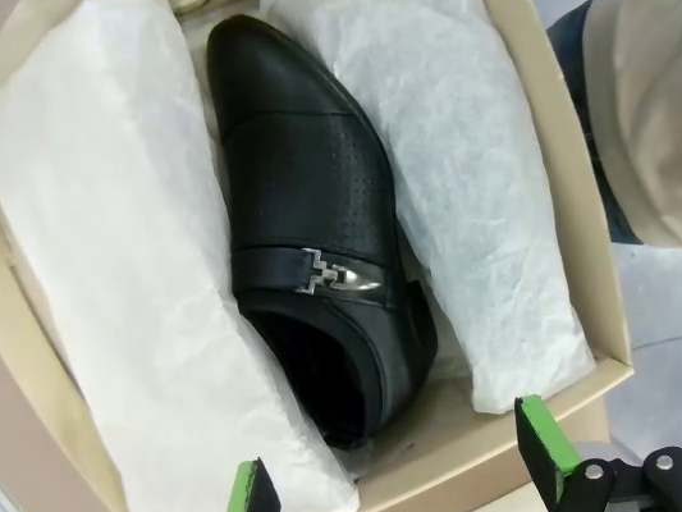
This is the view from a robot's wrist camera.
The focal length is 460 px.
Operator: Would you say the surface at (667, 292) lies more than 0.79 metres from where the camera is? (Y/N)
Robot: Y
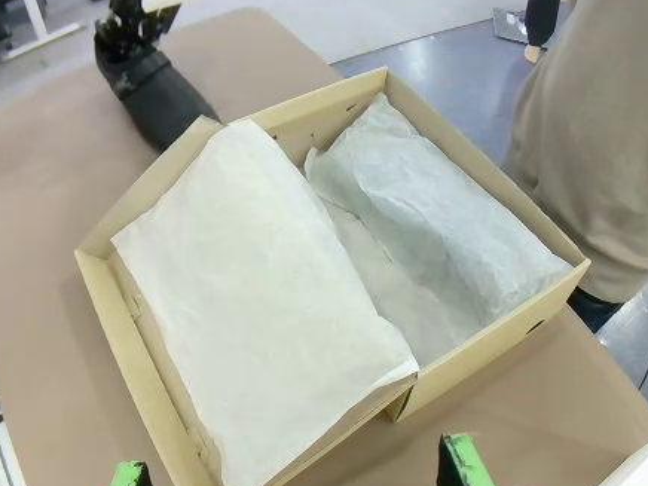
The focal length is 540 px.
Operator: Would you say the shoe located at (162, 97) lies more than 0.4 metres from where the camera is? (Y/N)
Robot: Y
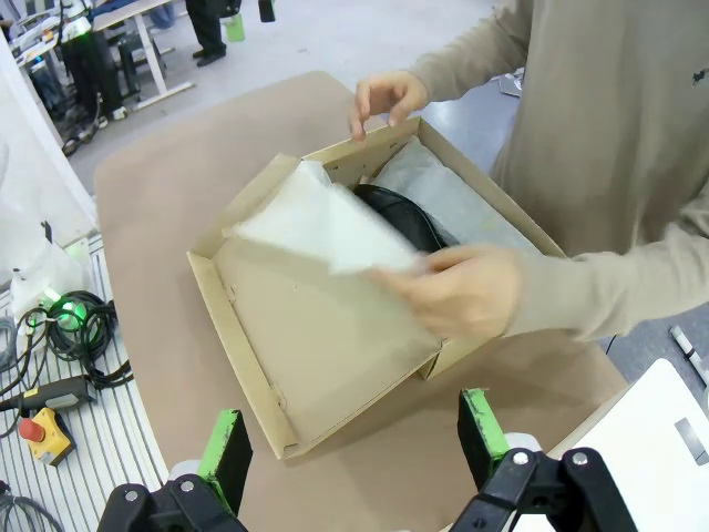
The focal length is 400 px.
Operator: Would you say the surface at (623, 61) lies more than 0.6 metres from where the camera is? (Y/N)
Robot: N
